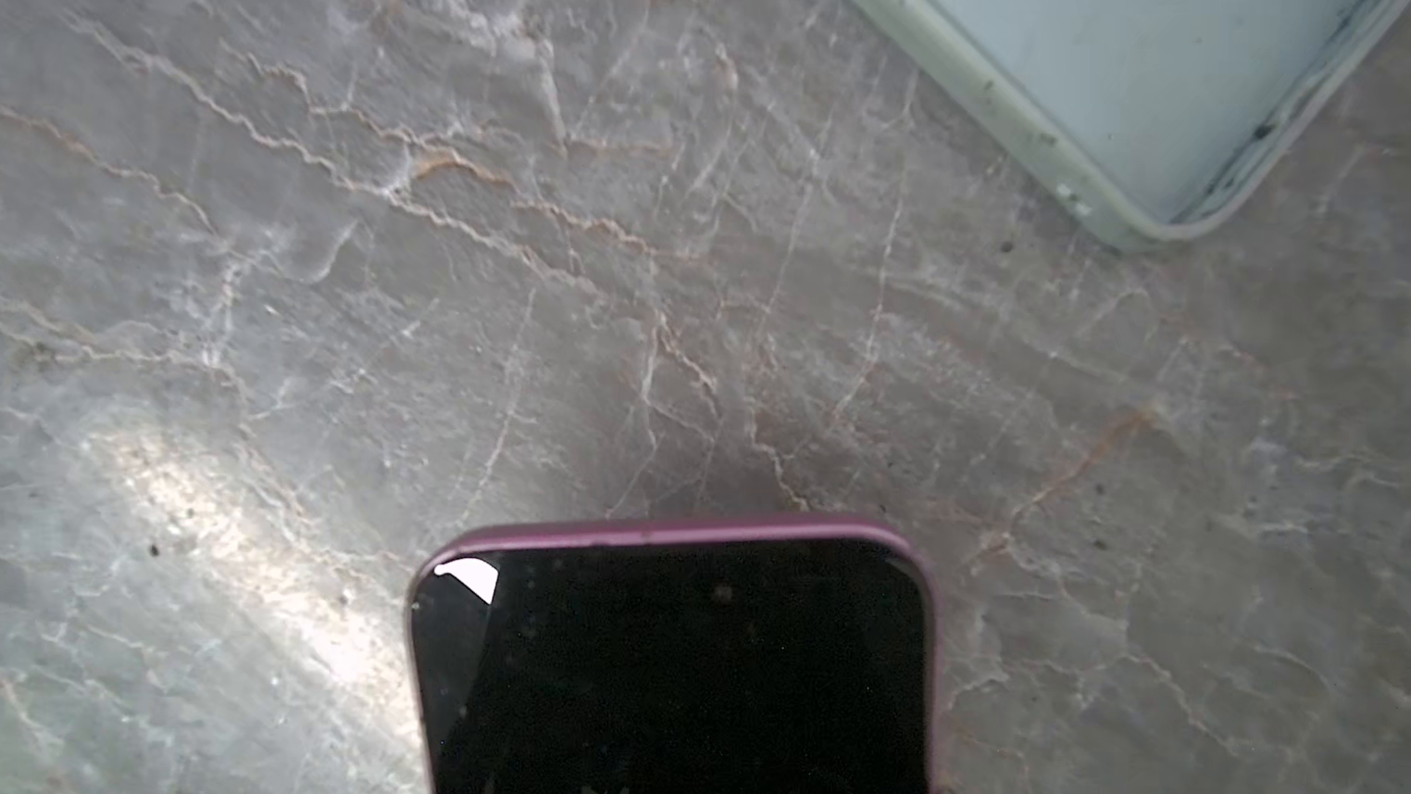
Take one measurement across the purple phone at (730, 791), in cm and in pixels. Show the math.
Actual size ≈ 6.6 cm
Endpoints: (433, 791), (927, 791)
Apparent size = 927 − 433 = 494 px
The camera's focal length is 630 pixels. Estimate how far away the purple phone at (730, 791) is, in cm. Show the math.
Depth = focal length × actual size / apparent size = 630 × 6.6 / 494 = 8.4 cm
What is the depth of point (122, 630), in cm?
11.9
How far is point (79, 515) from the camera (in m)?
0.117
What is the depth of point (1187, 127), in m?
0.107
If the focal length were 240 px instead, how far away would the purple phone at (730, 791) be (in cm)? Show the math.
Depth = focal length × actual size / apparent size = 240 × 6.6 / 494 = 3.2 cm
